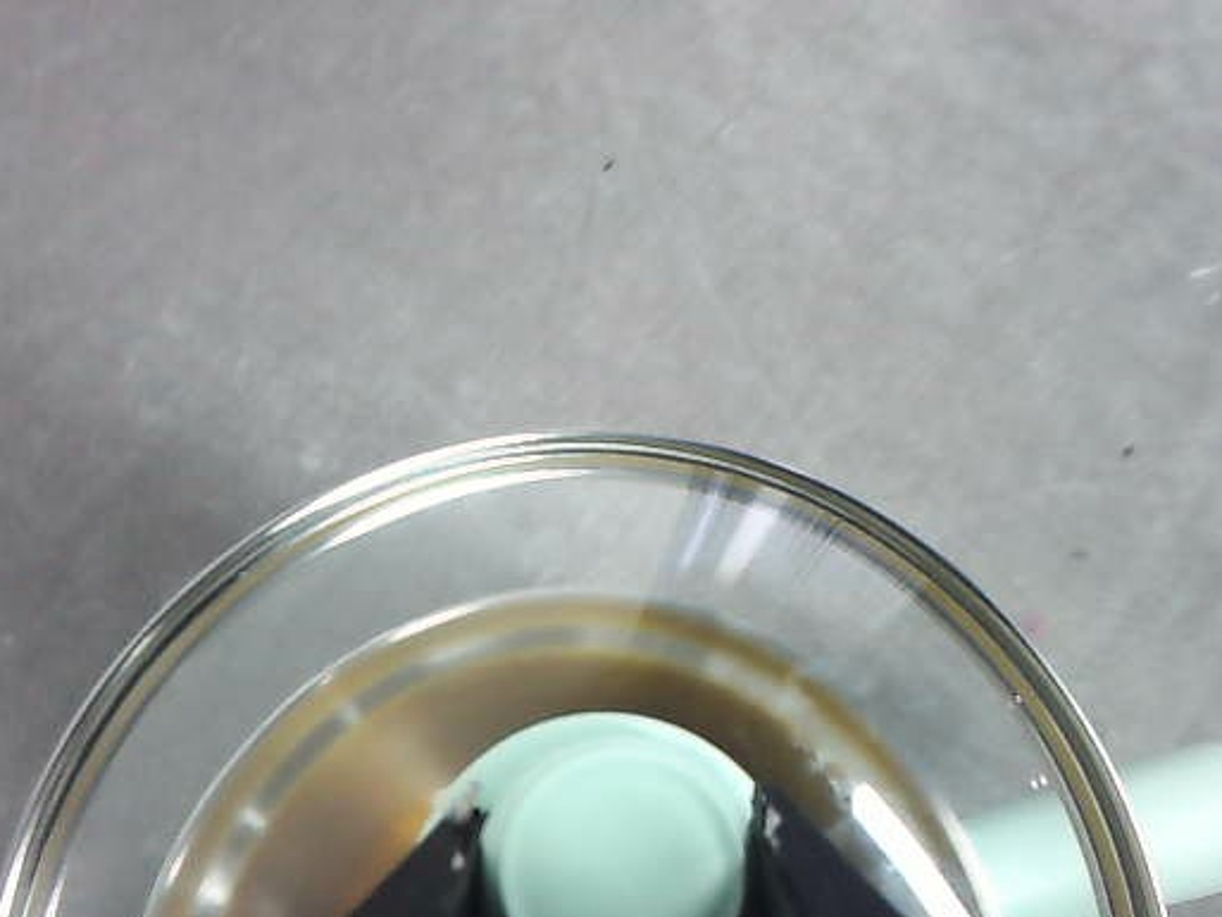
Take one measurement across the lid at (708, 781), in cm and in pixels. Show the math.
True size ≈ 15.5 cm
Edge pixels: (39, 786), (1113, 778)
Size in pixels = sqrt((1113 - 39)^2 + (786 - 778)^2) = 1074 px
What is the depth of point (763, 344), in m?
0.427
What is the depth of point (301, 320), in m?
0.418
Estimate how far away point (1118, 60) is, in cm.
50.5
